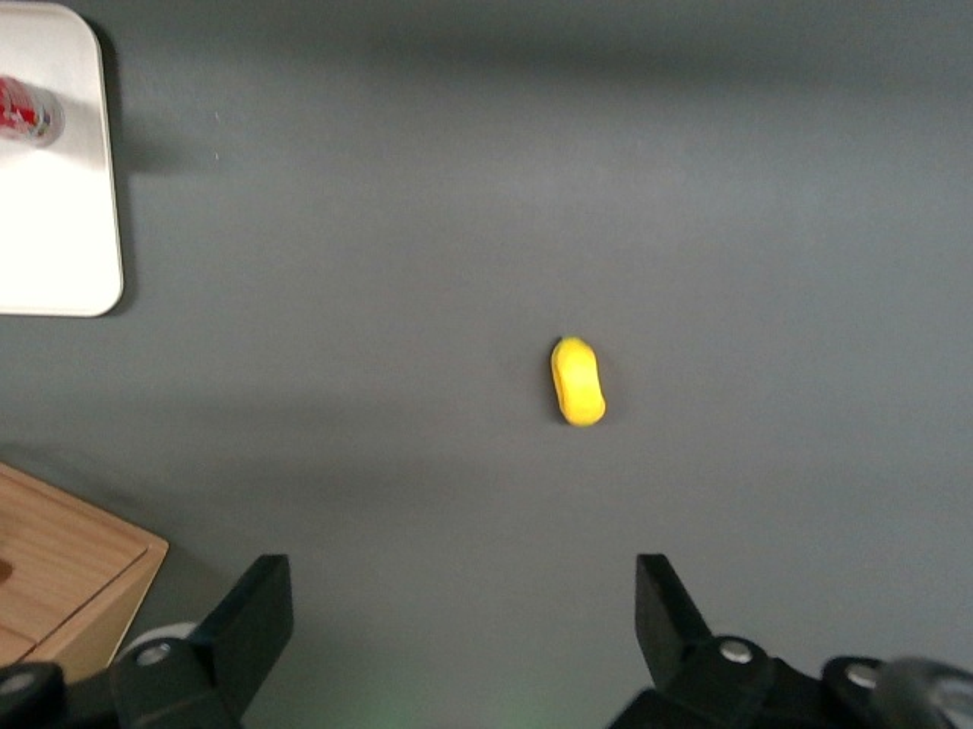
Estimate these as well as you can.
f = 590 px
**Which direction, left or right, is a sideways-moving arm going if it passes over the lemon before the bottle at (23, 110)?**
left

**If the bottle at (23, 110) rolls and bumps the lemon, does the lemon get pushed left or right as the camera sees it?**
right

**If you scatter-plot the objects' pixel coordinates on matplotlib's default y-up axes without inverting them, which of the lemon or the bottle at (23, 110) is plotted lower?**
the bottle

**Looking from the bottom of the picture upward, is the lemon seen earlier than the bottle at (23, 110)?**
yes

